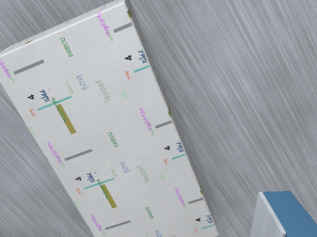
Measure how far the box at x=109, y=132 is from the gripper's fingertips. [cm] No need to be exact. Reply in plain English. About 9cm from the box at x=109, y=132.
